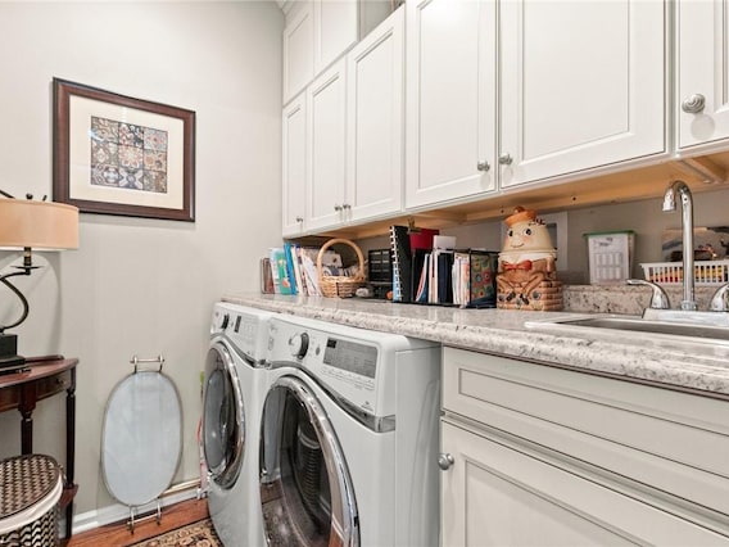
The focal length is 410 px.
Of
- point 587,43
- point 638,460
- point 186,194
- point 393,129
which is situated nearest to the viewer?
point 638,460

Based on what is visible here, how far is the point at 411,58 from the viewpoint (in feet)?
5.02

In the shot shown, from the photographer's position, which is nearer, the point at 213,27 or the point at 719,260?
the point at 719,260

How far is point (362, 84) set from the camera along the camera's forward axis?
5.91ft

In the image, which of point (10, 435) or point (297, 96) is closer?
point (10, 435)

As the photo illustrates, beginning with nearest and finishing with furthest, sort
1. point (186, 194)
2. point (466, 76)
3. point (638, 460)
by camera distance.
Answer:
point (638, 460), point (466, 76), point (186, 194)

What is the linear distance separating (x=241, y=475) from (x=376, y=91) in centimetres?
158

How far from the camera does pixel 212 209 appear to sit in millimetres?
2301

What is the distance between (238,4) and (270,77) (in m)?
0.42

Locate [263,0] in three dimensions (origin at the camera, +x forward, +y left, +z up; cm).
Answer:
(244, 60, 163)

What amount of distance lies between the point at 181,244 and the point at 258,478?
1358 millimetres

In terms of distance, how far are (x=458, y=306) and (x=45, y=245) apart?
1558mm

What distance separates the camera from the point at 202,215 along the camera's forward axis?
7.43 feet

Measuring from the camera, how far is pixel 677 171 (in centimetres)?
102

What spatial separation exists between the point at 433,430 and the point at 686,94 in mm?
893

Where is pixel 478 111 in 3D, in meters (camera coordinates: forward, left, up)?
(1.28, -0.36, 0.51)

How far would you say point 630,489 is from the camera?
59 centimetres

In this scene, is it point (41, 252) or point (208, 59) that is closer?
point (41, 252)

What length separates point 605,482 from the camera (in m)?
0.61

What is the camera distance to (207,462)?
188 centimetres

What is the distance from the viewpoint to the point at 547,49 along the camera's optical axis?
1.09 m

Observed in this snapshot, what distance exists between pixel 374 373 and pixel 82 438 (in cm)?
181

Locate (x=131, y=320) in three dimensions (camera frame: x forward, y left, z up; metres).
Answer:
(2.06, 1.18, -0.24)
